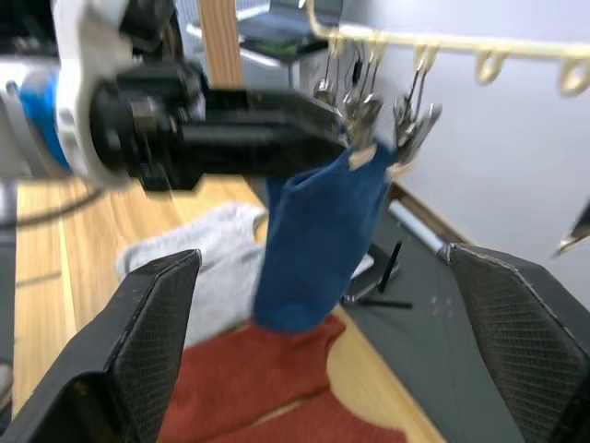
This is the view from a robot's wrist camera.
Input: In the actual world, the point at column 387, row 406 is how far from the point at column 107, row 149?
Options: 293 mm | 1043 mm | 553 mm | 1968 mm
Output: 293 mm
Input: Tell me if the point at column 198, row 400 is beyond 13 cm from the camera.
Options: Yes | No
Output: Yes
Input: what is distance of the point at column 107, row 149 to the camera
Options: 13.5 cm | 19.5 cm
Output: 13.5 cm
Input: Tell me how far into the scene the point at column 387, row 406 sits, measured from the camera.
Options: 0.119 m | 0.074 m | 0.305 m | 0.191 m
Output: 0.305 m
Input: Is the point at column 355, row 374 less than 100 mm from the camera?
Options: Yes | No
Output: No
